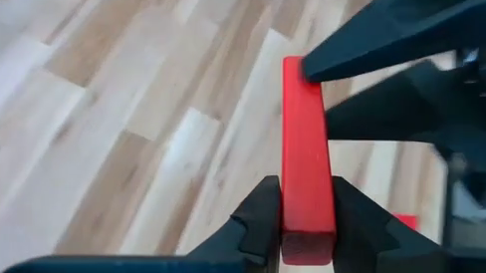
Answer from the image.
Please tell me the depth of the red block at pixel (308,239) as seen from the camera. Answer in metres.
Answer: 0.085 m
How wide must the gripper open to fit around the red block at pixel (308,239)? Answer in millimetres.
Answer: 14 mm
